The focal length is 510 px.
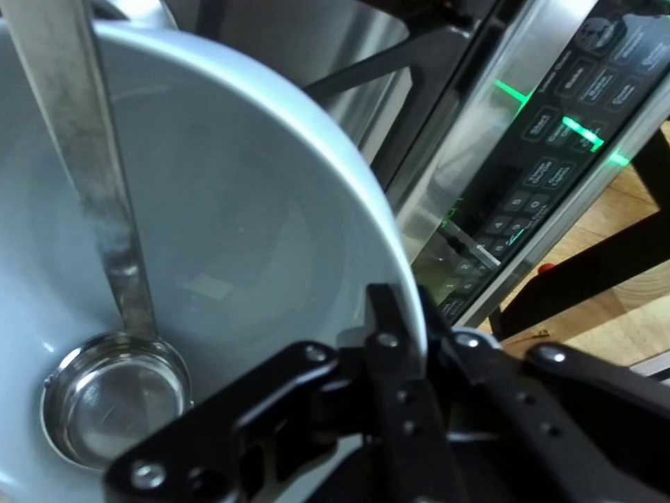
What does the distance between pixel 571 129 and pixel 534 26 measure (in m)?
0.08

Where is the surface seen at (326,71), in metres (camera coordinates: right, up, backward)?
(-0.005, 0.088, -0.251)

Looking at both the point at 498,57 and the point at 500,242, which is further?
the point at 500,242

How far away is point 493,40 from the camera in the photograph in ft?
0.80

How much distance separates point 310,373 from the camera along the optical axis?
0.361ft

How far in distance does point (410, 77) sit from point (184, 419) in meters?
0.20

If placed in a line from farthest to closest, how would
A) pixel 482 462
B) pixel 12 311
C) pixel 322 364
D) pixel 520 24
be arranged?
pixel 520 24, pixel 12 311, pixel 322 364, pixel 482 462

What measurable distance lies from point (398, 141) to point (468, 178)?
0.05 m

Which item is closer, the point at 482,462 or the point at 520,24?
the point at 482,462

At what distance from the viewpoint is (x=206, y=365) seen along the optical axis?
23.8 centimetres

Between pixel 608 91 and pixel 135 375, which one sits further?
pixel 608 91

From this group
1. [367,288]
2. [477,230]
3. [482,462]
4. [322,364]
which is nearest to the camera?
[482,462]

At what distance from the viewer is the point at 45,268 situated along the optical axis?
0.20 m

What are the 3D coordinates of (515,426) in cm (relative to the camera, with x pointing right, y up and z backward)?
(3.1, -3.0, -9.0)

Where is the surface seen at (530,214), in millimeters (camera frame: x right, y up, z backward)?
(127, 25, -347)

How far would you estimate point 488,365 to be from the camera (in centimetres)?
11.1

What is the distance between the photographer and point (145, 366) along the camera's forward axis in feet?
0.73

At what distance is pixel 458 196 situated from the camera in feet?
0.99

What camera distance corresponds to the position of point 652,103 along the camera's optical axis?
301 millimetres

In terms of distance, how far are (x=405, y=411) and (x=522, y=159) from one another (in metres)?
0.25

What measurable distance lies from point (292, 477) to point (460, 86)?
0.681 feet

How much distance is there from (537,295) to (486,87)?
0.26 metres

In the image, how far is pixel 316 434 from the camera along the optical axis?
12.3 cm
